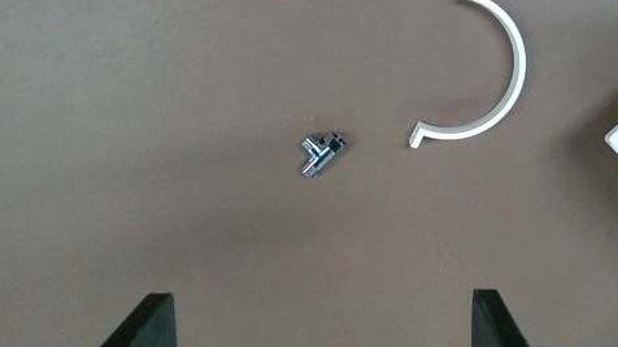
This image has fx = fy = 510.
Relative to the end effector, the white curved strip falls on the right.
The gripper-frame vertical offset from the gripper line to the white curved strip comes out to 0.009 m up.
